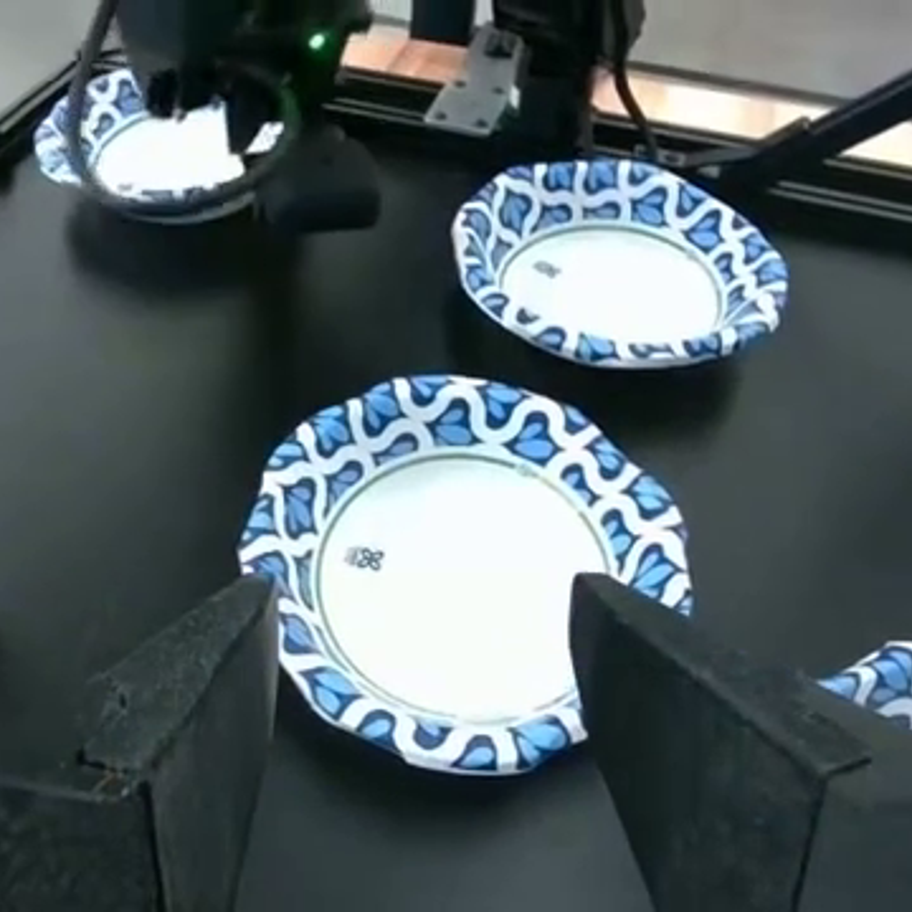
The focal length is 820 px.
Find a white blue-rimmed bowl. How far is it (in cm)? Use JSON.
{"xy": [616, 267], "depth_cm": 50.9}
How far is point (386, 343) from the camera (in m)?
0.479
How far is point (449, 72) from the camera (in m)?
0.653
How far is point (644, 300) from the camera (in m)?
0.491
